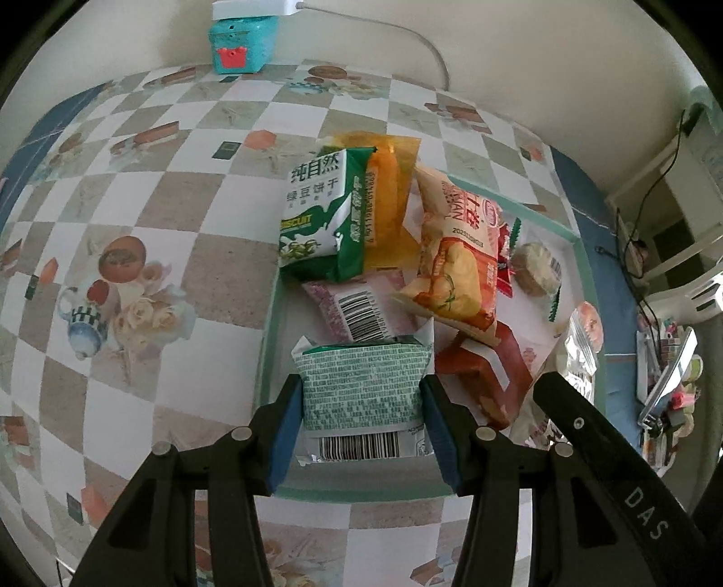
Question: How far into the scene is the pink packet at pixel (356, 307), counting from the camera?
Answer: 5.6 inches

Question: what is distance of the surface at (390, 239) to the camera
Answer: 6.1 inches

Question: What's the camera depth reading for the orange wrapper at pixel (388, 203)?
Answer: 5.9 inches

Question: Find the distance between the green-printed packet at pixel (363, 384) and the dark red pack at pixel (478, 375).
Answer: 2.8 inches

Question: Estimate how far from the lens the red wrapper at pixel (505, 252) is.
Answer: 7.0 inches

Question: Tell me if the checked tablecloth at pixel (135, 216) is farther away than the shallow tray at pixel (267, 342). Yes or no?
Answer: yes

